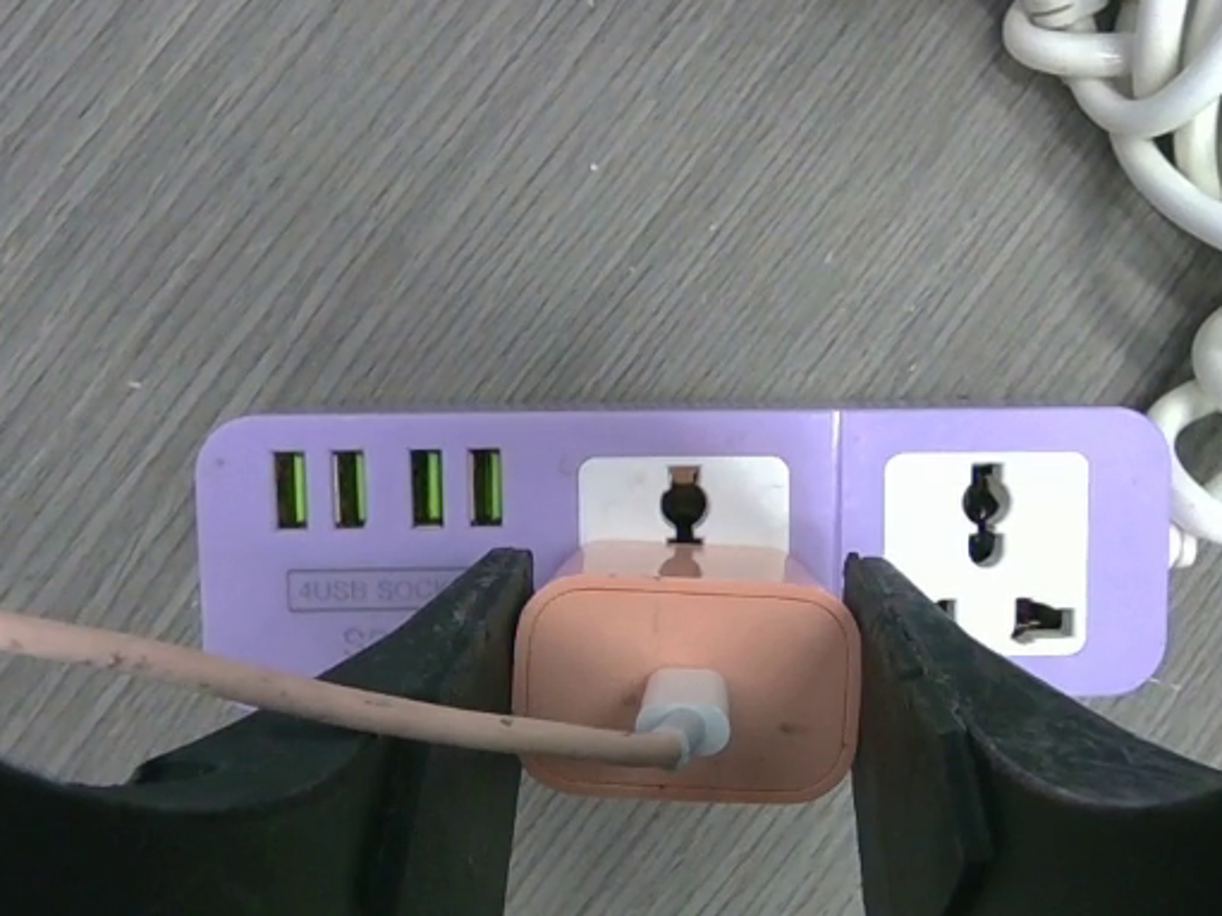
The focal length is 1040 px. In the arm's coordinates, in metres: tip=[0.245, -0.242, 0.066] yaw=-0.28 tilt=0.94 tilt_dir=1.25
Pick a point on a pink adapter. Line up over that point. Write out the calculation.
Pink adapter: pixel (697, 637)
Where the gripper would land: (683, 574)
Error right in the picture ≈ 0.001 m
Error up in the picture ≈ -0.006 m
Picture right, in the arm's axes = (cos(yaw), sin(yaw)) = (cos(-0.28), sin(-0.28)) = (0.961, -0.276)
Picture up, in the arm's axes = (-sin(yaw), cos(yaw)) = (0.276, 0.961)
Move = error right * picture right + error up * picture up = 0.001 * (0.961, -0.276) + (-0.006) * (0.276, 0.961) = (-0.001, -0.006) m
New position = tip + move = (0.245, -0.242) + (-0.001, -0.006) = (0.244, -0.248) m
Length of the move = sqrt((-0.001)^2 + (-0.006)^2) = 0.006 m
Lined up already (within 0.02 m)? 0.006 < 0.02, so yes
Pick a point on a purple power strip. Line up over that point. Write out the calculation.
Purple power strip: pixel (316, 587)
Where the gripper would land: (683, 574)
Error right in the picture ≈ -0.059 m
Error up in the picture ≈ -0.002 m
Picture right, in the arm's axes = (cos(yaw), sin(yaw)) = (cos(-0.28), sin(-0.28)) = (0.961, -0.276)
Picture up, in the arm's axes = (-sin(yaw), cos(yaw)) = (0.276, 0.961)
Move = error right * picture right + error up * picture up = -0.059 * (0.961, -0.276) + (-0.002) * (0.276, 0.961) = (-0.057, 0.014) m
New position = tip + move = (0.245, -0.242) + (-0.057, 0.014) = (0.188, -0.228) m
Length of the move = sqrt((-0.057)^2 + 0.014^2) = 0.059 m
Lined up already (within 0.02 m)? 0.059 >= 0.02, so no
